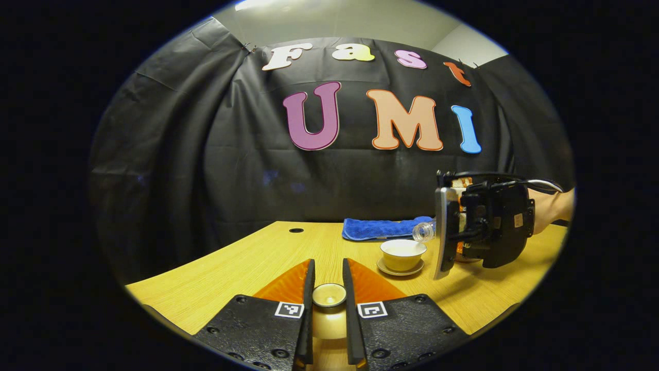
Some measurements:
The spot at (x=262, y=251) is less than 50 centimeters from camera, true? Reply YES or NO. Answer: YES
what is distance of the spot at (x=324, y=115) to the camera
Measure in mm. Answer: 560 millimeters
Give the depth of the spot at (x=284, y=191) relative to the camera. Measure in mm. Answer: 682 millimeters
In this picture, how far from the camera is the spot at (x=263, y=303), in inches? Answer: 2.3 inches
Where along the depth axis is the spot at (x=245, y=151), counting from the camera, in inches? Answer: 25.3 inches
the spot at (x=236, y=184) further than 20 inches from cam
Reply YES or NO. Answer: YES
